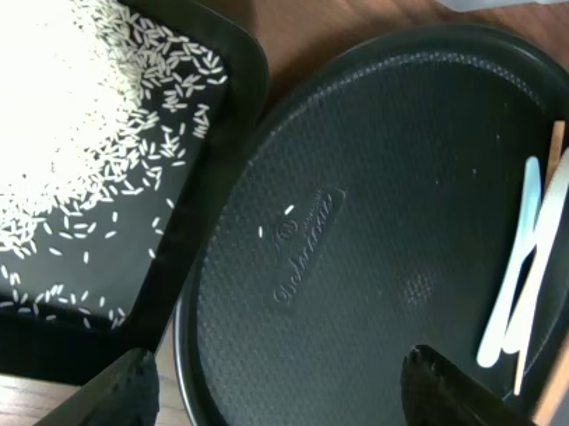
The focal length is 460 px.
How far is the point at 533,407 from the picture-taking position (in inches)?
16.13

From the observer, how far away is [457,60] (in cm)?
29.6

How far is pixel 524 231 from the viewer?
348 mm

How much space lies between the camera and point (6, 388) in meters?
0.24

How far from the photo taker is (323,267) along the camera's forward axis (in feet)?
0.98

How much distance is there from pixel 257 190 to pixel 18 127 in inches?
4.95

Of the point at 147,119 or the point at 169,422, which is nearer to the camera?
the point at 147,119

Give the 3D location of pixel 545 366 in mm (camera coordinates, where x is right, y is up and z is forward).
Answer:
(234, -138, 405)

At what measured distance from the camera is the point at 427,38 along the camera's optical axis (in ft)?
0.91

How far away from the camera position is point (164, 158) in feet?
0.79

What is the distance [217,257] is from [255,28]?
130 millimetres

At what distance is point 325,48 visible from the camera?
0.26 meters

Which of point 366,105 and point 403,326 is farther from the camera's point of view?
point 403,326

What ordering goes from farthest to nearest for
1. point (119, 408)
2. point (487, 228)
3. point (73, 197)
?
1. point (487, 228)
2. point (73, 197)
3. point (119, 408)

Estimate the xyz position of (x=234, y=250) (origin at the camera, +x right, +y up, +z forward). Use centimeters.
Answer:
(-3.0, -2.2, 27.0)

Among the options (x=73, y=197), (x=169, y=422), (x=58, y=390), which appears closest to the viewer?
(x=73, y=197)

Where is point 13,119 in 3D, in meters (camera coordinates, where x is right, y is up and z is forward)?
(-0.128, 0.044, 0.211)

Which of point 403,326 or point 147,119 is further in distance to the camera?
point 403,326

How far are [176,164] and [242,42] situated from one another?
0.07 metres

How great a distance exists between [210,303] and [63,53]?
0.509ft

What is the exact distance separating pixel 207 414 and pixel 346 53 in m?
0.23

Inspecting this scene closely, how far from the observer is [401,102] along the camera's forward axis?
0.948 ft

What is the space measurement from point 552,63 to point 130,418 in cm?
34.7
